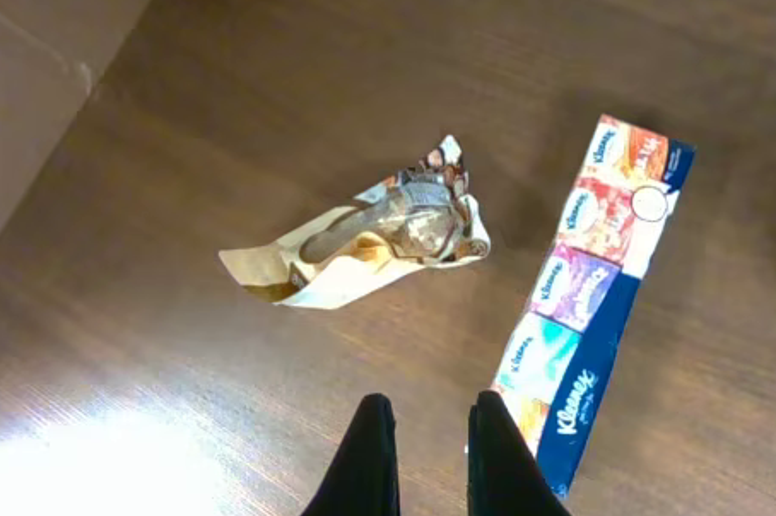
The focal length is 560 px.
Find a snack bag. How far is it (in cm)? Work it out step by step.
Location: (409, 228)
Edges: (264, 298), (468, 195)
Size in pixels = sqrt((468 - 264)^2 + (298 - 195)^2) = 229 px
Actual size ≈ 17.9 cm
Depth = focal length * actual size / size in pixels = 560 * 17.9 / 229 = 43.8 cm
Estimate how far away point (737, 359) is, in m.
0.423
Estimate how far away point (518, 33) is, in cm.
51.2
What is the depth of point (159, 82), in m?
0.550
